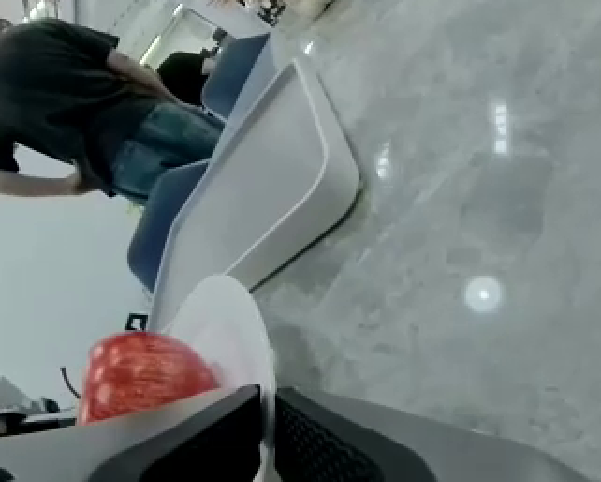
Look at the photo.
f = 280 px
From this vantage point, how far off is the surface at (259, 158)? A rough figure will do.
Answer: 32 cm
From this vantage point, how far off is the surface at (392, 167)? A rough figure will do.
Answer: 17 cm
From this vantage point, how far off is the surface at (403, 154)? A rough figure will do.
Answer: 17 cm
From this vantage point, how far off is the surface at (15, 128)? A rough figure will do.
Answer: 58 cm
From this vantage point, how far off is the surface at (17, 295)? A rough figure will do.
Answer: 183 cm
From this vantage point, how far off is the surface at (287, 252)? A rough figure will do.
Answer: 21 cm
